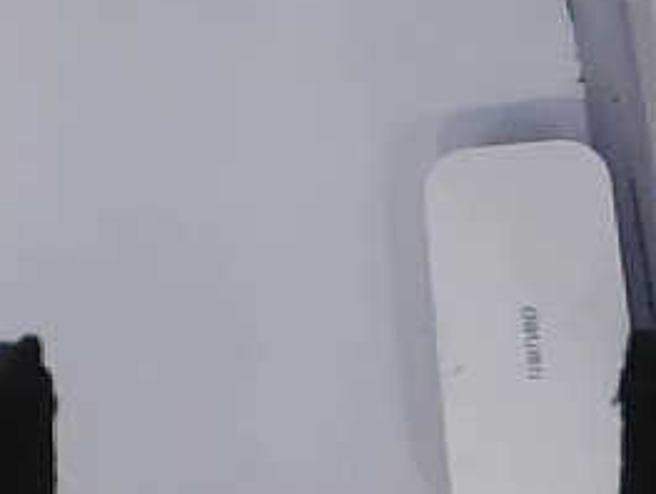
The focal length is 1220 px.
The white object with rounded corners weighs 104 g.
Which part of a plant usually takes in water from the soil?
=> The roots
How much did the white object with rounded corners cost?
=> Can't tell from the photo.
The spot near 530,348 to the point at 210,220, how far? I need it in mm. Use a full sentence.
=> From the spot near 530,348 to the point at 210,220 it is 131 mm.
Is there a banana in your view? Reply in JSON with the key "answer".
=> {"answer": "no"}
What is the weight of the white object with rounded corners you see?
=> The white object with rounded corners weighs 104 g.
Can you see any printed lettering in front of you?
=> Yes, there is some small lettering in view.
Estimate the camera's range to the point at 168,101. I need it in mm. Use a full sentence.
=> In this image, the depth of the point at 168,101 is roughly 472 mm.
